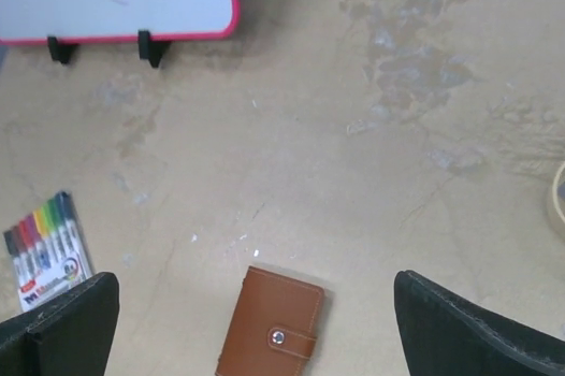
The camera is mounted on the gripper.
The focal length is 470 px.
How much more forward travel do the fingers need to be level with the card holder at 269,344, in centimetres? Around 9.4 centimetres.
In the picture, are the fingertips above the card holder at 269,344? Yes.
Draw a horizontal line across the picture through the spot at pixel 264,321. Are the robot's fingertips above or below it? Above.
